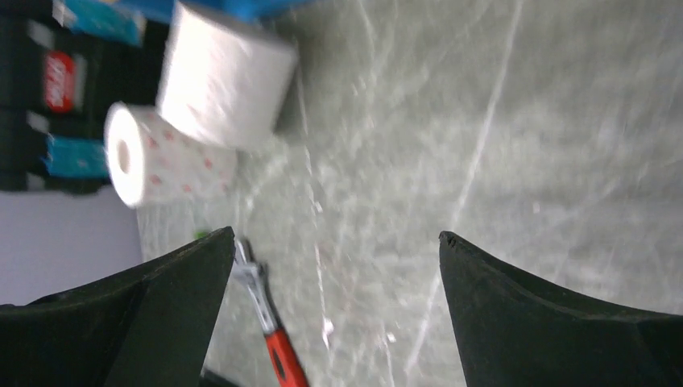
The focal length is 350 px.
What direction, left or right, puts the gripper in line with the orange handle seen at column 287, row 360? left
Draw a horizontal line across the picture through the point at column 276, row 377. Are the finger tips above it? yes
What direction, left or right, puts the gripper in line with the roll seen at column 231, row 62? left
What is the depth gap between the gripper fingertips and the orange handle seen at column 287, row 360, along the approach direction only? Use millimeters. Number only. 28
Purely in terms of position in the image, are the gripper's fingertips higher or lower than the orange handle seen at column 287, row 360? higher
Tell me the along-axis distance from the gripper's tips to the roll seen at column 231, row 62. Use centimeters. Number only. 18.7
